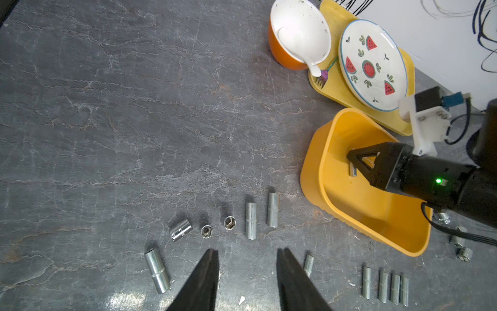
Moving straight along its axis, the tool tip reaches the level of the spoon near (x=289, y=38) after 12.8 inches.
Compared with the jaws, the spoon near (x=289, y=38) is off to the right.
